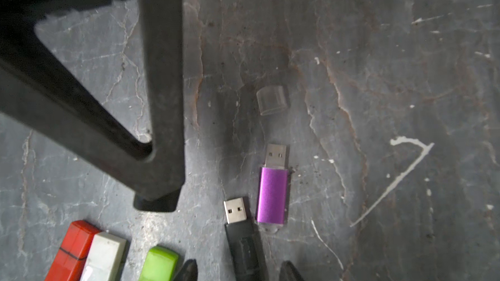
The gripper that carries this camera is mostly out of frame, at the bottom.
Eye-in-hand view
(1) The gripper needs to line up with the black usb drive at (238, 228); what side-to-side move does that take? Measure in centimetres. Digits only. Count right as positive.
Solution: -0.2
(2) how far forward must the claw go to be level with the black usb drive
Measure in centimetres. Digits only.
Solution: 2.2
